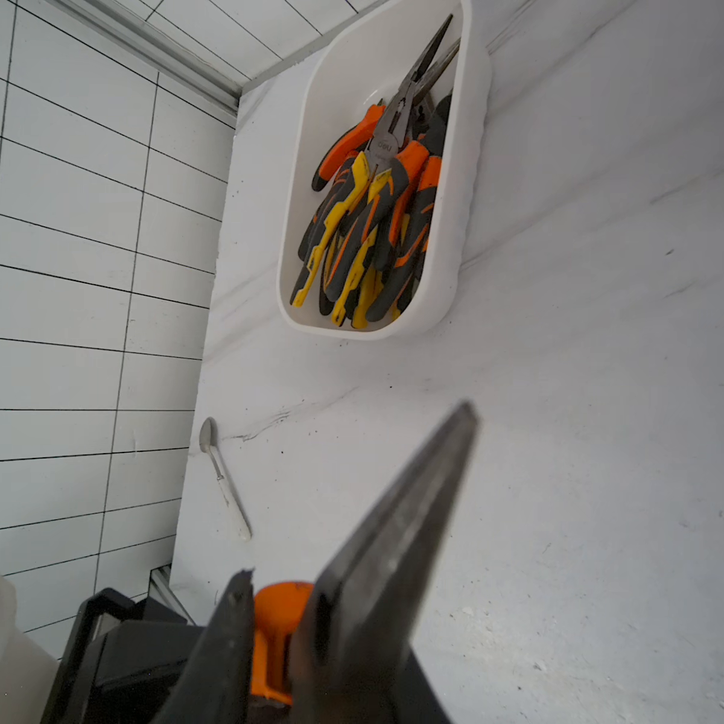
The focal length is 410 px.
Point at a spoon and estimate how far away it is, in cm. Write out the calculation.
Location: (209, 448)
Opposite edges: (203, 422), (241, 538)
Span in pixels = √((241 − 203)² + (538 − 422)²) = 122 px
True span ≈ 15.8 cm
Depth = focal length × true span / span in pixels = 410 × 15.8 / 122 = 53.1 cm
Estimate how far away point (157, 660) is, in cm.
11.1
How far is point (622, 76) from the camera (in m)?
0.254
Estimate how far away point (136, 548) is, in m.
0.650
